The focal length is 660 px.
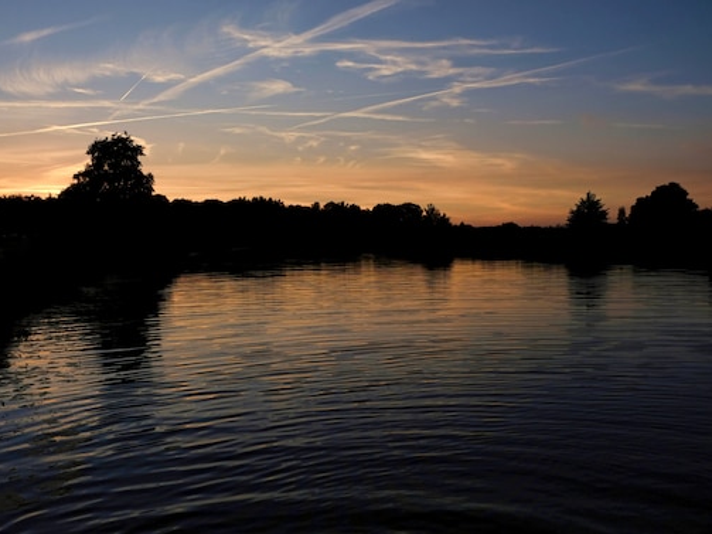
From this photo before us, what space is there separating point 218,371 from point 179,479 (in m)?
10.8

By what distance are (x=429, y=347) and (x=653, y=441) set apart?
521 inches

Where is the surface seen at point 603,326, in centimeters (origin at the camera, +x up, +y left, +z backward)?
(-297, -1233, -3333)

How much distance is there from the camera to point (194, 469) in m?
12.7

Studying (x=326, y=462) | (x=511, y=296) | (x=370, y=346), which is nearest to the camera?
(x=326, y=462)

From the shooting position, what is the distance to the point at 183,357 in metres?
25.9

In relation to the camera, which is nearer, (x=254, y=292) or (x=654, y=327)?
(x=654, y=327)

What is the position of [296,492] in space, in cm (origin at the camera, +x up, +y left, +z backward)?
(-394, 104, -1142)

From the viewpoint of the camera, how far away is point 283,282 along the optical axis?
6883 cm

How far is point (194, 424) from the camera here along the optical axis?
1601 cm

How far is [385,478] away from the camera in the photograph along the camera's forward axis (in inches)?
476

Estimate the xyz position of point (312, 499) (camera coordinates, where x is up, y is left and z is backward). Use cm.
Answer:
(-394, 75, -1110)

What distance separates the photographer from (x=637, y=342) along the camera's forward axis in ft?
93.5

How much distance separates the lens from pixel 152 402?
18.3 m

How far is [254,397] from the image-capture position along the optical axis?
18.9 metres

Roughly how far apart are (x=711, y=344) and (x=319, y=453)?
20673 mm

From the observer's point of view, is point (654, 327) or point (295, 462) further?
point (654, 327)

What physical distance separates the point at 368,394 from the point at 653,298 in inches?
1388

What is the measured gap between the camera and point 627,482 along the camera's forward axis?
1187 cm

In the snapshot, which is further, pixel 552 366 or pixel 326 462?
pixel 552 366

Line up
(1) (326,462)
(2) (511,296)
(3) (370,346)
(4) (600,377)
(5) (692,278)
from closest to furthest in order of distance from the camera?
(1) (326,462) < (4) (600,377) < (3) (370,346) < (2) (511,296) < (5) (692,278)

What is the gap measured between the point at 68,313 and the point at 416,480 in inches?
1513

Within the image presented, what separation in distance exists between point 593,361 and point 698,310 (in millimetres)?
19588
